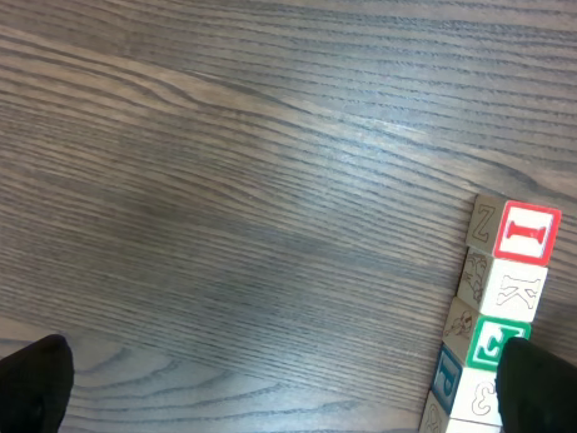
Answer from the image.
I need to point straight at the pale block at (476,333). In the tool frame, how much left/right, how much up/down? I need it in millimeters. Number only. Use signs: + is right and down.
(103, 75)
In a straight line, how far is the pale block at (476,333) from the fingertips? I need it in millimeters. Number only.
157
